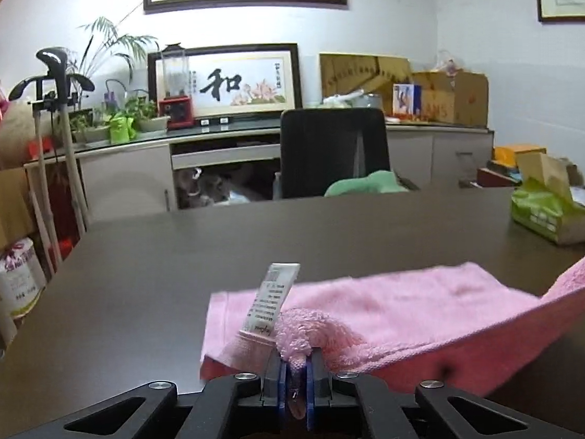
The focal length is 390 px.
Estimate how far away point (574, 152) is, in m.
1.369
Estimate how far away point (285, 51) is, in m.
2.045
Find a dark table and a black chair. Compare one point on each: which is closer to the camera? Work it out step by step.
Dark table: pixel (164, 267), depth ≈ 50.5 cm
Black chair: pixel (333, 152), depth ≈ 156.1 cm
Depths: 50.5 < 156.1
Answer: dark table
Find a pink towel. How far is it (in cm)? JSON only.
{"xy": [398, 309], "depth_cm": 37.7}
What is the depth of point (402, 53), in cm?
218.0
